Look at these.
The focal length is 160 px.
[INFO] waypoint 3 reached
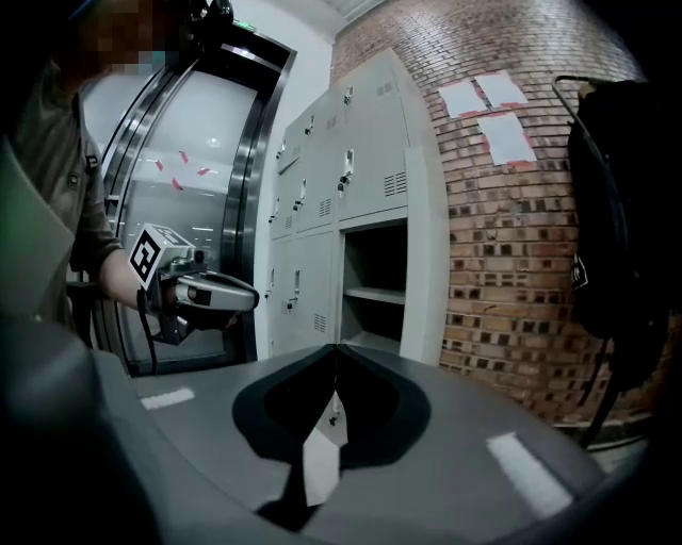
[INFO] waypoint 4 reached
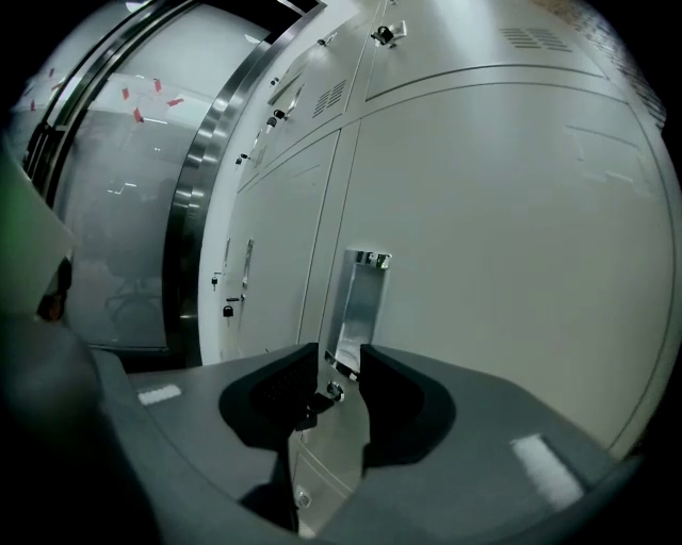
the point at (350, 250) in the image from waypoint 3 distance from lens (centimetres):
57.7
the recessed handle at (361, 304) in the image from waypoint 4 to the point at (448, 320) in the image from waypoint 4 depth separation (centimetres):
4.2
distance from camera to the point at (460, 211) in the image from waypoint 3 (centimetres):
61.0
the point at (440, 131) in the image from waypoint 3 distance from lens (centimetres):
62.3
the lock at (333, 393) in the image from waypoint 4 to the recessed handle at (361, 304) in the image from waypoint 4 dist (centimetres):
8.9
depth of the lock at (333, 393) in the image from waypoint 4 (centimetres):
12.6
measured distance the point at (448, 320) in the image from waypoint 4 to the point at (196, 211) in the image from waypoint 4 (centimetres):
75.5
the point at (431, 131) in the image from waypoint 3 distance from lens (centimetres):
54.9
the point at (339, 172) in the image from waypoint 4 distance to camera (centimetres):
15.4
